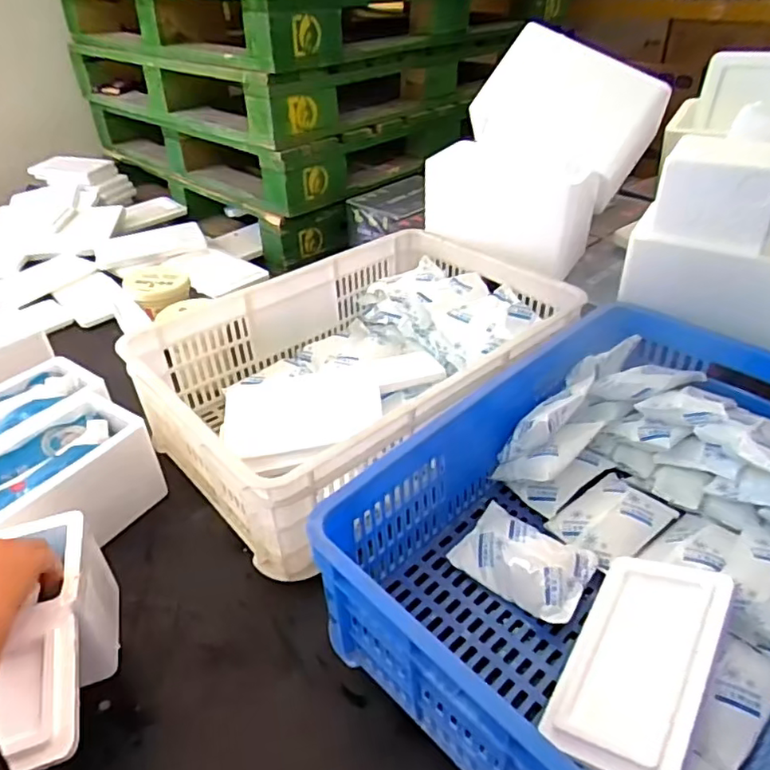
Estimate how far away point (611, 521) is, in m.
0.706
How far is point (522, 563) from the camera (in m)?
0.656
